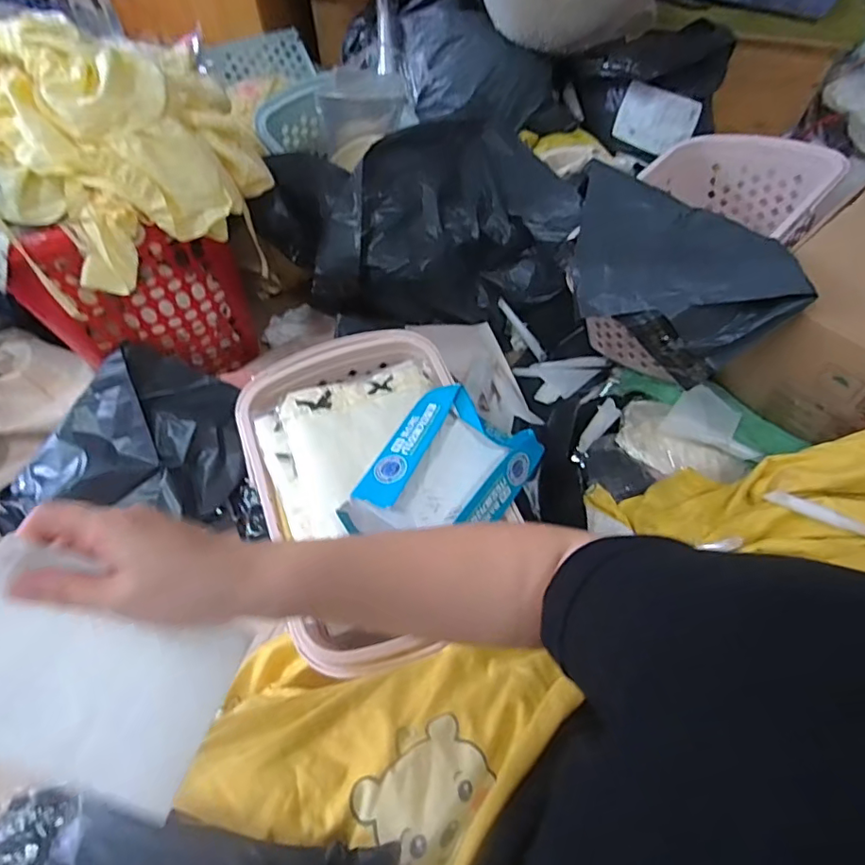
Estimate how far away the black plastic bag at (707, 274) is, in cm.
83.7
